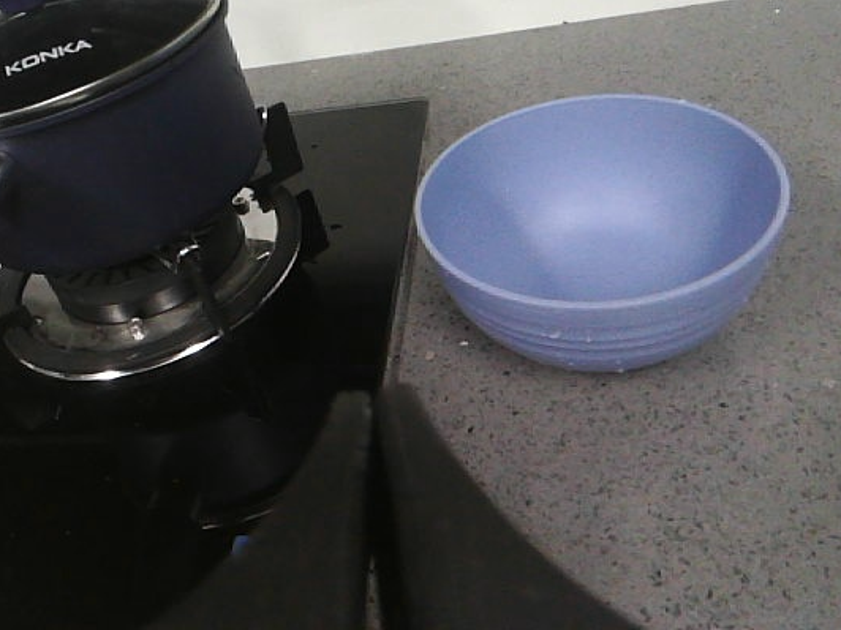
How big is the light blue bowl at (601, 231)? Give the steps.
Physical size: about 13.6 cm
Edges: (419, 232), (780, 232)
Apparent size = 780 - 419 = 361 px
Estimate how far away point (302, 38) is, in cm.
65.3
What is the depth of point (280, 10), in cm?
63.9
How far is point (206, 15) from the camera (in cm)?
35.5
